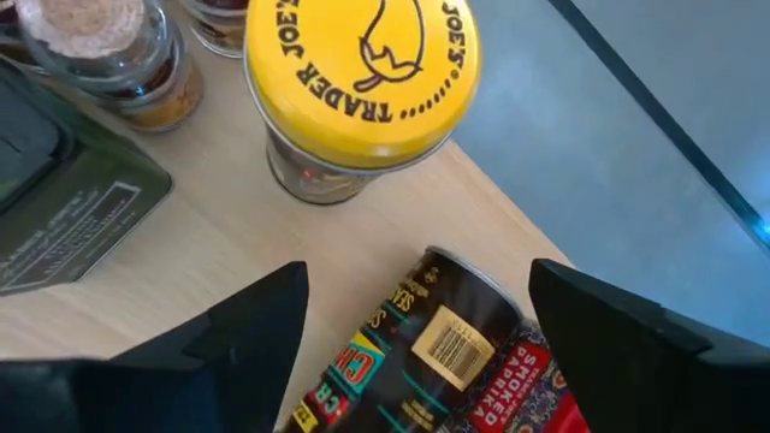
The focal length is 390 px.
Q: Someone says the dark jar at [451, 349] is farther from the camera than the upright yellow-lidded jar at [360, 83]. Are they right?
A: yes
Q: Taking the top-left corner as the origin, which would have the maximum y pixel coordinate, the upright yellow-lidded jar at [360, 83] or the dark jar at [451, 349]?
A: the dark jar
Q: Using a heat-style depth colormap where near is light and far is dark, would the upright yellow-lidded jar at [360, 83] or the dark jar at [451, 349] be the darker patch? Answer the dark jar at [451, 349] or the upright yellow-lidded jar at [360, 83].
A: the dark jar
